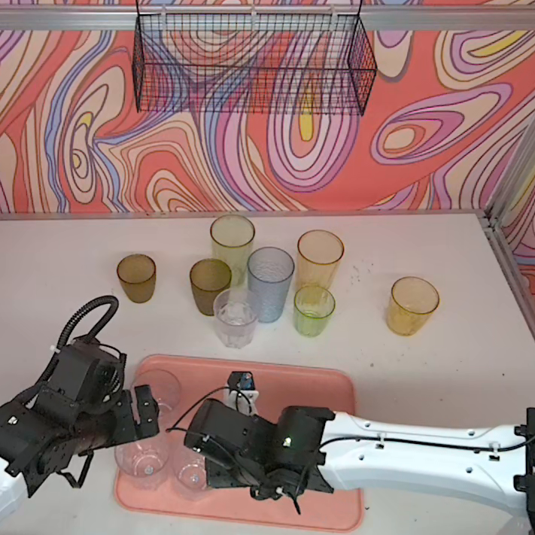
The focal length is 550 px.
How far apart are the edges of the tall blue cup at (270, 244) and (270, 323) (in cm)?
15.0
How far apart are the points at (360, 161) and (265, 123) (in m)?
0.227
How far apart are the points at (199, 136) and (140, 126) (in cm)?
12.1
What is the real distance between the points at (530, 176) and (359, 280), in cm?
43.0
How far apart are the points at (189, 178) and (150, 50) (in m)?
0.297
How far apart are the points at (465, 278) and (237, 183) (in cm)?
51.2
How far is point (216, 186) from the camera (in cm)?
122.4
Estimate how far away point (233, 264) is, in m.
1.038
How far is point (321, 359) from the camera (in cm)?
102.8
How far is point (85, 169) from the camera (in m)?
1.178
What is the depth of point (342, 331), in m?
1.041
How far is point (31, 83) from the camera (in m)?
1.024
